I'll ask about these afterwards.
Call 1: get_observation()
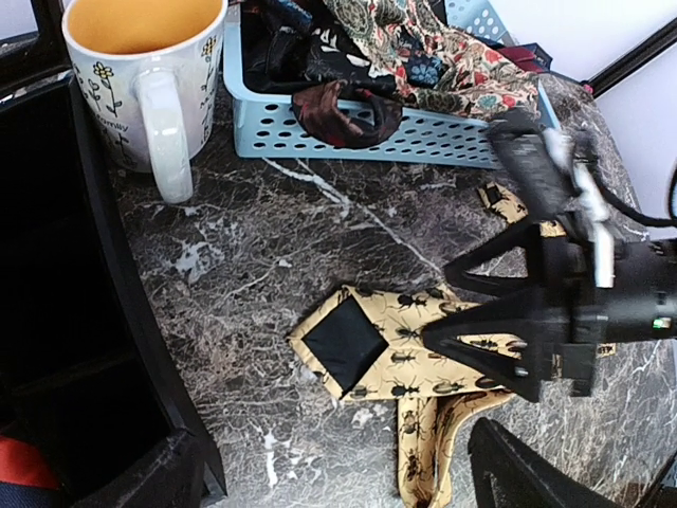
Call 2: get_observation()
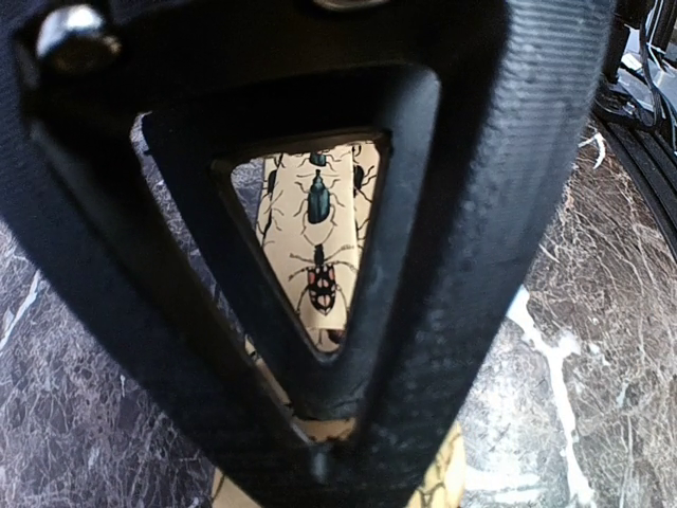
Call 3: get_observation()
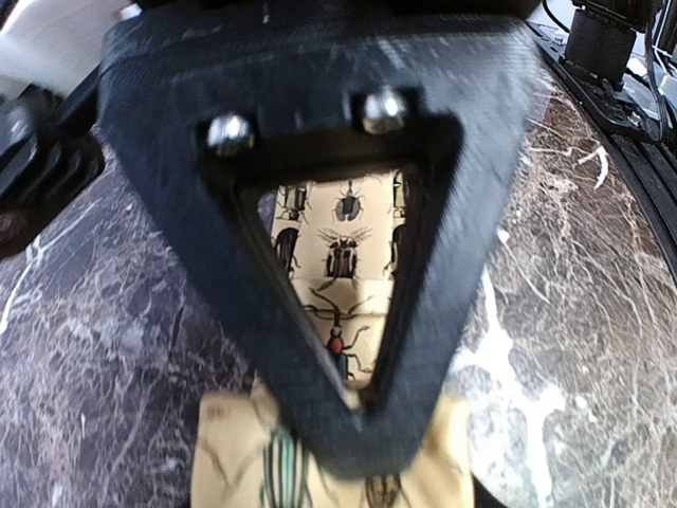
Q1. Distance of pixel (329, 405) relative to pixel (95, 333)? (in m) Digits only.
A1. 0.116

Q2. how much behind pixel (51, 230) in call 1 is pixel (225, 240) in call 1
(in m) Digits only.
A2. 0.084

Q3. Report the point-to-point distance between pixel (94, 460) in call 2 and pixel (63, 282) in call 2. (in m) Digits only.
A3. 0.112

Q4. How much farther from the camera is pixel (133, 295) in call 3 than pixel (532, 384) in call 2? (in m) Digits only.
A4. 0.029

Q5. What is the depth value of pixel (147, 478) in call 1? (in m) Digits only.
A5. 0.062

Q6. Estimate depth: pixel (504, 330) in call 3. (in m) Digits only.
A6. 0.119

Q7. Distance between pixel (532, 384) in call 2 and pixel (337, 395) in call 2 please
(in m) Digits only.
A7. 0.076

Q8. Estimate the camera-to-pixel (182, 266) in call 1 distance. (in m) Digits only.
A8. 0.228

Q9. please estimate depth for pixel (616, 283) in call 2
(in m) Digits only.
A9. 0.129

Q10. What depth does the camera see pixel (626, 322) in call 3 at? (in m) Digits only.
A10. 0.115

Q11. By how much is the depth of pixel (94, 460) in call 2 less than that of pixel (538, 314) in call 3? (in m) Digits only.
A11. 0.030

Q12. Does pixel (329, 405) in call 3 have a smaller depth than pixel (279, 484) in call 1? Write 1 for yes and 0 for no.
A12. 1

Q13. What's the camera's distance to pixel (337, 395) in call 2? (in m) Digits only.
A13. 0.074

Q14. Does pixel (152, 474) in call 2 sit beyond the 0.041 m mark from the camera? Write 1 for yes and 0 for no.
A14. 1

